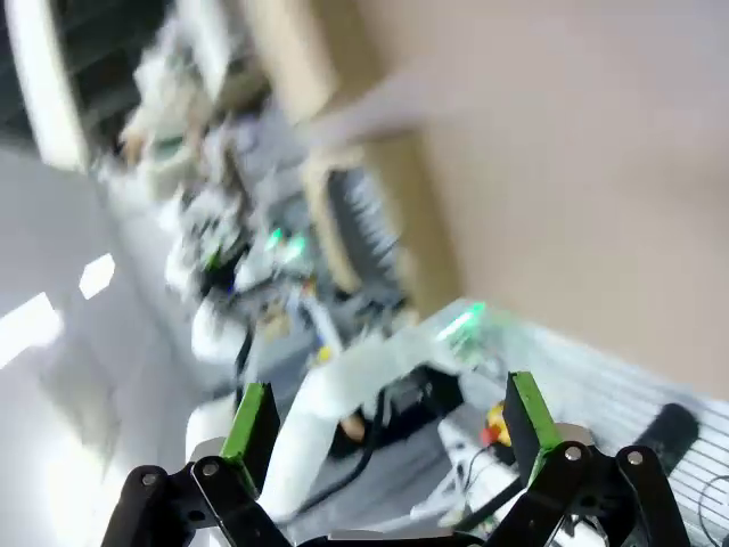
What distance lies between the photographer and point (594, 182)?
0.29 meters

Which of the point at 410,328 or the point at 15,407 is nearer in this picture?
the point at 410,328

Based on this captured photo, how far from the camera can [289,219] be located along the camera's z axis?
2.47 meters

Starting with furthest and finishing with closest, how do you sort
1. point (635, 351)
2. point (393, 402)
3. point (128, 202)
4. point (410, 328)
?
point (128, 202) > point (393, 402) > point (410, 328) > point (635, 351)

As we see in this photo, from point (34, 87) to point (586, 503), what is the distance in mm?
6044

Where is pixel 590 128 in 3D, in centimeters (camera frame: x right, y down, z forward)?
(16.9, -11.5, 26.5)

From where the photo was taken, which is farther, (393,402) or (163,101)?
(393,402)

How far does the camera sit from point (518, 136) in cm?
34.0

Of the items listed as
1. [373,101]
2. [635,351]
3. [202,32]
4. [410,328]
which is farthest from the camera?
[202,32]

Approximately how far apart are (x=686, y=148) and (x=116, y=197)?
251.17 inches

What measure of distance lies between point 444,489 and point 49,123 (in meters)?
5.81

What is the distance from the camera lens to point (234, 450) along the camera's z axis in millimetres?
104

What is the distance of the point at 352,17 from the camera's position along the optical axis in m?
0.44

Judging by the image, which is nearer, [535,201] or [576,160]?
[576,160]

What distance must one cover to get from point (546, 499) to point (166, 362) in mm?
5628

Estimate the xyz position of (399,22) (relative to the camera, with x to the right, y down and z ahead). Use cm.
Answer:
(3.8, -28.8, 39.8)

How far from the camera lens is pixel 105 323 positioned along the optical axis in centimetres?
374.4

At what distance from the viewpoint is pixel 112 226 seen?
515.7 cm

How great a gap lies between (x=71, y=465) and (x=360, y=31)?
9.576ft

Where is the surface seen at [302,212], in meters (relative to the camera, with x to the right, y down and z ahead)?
(-0.384, -0.424, 2.498)

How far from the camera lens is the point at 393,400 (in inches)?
117.86

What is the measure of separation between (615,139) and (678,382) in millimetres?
213

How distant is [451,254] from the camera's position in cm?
55.2
